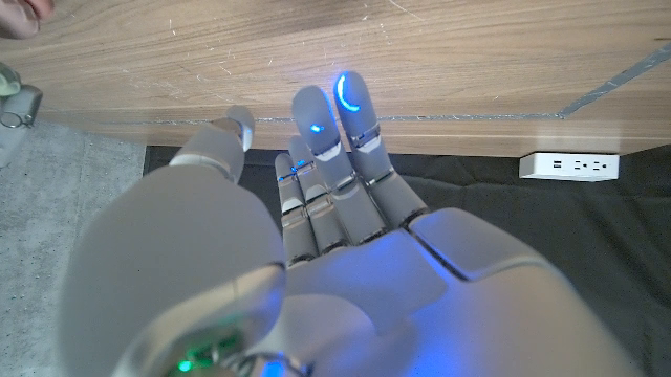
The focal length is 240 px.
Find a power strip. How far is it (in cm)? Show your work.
Position in the image: (562, 167)
Edge pixels: (568, 179), (569, 153)
Size in the image = √((569 − 568)² + (179 − 153)²) = 26 px
Physical size ≈ 5.1 cm
Depth = focal length × physical size / size in the image = 240 × 5.1 / 26 = 47.1 cm
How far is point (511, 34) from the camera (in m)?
0.20
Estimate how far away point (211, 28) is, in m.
0.23
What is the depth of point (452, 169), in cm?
60.9
